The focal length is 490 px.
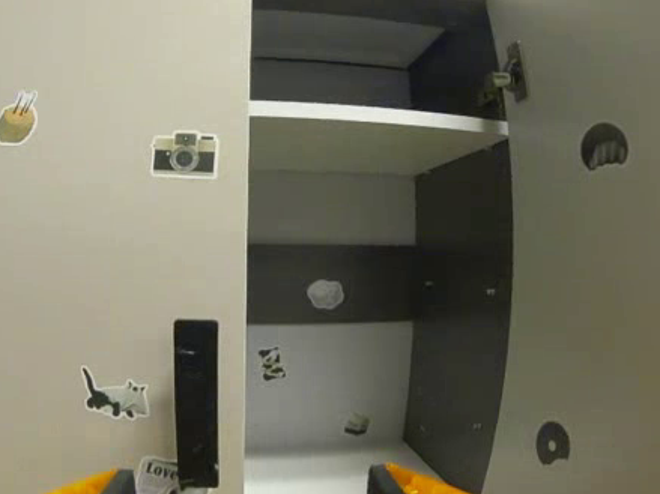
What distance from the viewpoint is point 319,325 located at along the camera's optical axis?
687 mm

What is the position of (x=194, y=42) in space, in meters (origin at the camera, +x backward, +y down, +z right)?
(-0.349, -0.187, -0.103)

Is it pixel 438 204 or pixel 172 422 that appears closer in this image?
pixel 172 422

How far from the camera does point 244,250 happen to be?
1.161 ft

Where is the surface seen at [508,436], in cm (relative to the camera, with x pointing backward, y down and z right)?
(-38.9, 19.0, 16.7)

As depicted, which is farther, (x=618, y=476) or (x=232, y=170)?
(x=232, y=170)

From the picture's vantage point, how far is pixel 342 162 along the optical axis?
60.0 cm

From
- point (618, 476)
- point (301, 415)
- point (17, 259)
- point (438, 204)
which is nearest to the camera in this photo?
point (618, 476)

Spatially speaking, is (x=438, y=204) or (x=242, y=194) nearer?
(x=242, y=194)

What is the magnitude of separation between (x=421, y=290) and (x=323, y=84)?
1.181 feet

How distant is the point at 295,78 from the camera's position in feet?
2.171

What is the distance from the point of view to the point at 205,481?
31.3cm

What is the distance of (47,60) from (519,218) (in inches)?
16.68

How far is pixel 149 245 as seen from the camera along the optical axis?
0.339m

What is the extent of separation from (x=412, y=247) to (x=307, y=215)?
161 mm

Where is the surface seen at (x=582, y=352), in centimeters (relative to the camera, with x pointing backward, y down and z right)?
(-30.5, 8.2, 18.1)

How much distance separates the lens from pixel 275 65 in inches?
25.79

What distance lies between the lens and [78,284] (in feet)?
1.071

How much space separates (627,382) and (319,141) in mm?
379

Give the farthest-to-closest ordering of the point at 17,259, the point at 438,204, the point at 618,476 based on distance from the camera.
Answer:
the point at 438,204 > the point at 17,259 > the point at 618,476

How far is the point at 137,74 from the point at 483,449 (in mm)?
515

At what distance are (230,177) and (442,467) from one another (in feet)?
1.569

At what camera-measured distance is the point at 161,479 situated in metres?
0.340
